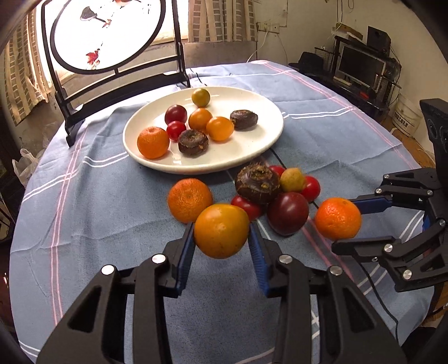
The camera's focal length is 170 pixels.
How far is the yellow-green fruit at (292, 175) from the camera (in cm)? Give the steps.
Real size ~ 2.2 cm
Edge pixels: (292, 167), (292, 191)
Size in the image = 191 - 167 = 24 px
Depth = focal length * real size / size in the image = 170 * 2.2 / 24 = 15.6 cm
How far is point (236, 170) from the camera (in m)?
0.215
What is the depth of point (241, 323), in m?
0.105
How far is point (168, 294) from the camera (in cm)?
6.5
